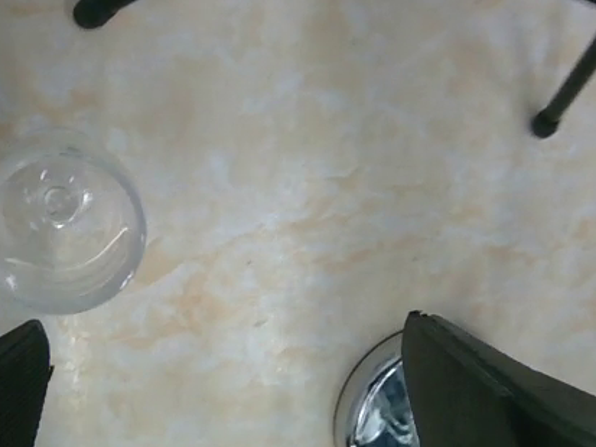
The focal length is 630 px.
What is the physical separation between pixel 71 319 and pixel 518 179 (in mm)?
346

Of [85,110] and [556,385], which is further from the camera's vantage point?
[85,110]

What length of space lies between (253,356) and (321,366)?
54 millimetres

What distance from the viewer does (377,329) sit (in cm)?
47.4

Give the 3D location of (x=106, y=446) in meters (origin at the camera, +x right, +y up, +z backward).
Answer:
(-0.132, -0.153, -0.410)

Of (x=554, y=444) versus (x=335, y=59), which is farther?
(x=335, y=59)

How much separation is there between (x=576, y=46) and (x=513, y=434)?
0.469m

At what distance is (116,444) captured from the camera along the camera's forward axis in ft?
1.352

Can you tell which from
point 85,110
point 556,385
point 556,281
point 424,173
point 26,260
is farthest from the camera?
point 556,281

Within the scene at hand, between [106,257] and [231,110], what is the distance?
0.201 m

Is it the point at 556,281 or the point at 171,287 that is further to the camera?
the point at 556,281

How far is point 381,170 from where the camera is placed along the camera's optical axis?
454 millimetres

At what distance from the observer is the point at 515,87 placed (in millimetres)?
484

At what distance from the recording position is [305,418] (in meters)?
0.463

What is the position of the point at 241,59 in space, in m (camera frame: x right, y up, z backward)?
(-0.037, 0.105, -0.404)

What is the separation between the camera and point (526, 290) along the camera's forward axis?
1.701 feet

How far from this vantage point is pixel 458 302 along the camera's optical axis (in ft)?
1.629

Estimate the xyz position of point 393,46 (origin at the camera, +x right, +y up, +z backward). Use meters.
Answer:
(0.064, 0.121, -0.442)

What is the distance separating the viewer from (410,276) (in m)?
0.477

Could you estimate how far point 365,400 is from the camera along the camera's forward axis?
458 mm

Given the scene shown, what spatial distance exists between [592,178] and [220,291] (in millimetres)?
316

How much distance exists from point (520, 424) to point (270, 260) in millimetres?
343

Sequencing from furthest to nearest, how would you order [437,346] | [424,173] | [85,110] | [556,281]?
[556,281], [424,173], [85,110], [437,346]
